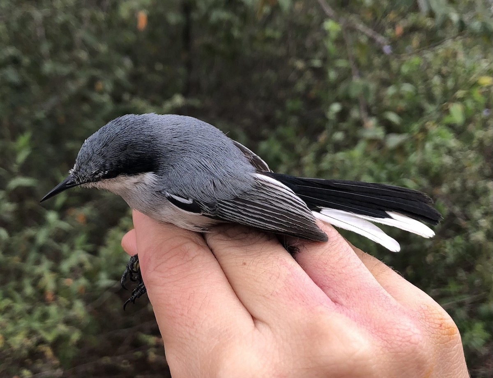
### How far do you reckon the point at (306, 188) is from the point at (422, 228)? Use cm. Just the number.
3

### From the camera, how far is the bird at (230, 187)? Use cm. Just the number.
11

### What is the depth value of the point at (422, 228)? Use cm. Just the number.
11

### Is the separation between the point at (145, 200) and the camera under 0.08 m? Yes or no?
no

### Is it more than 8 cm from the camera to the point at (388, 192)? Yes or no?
yes

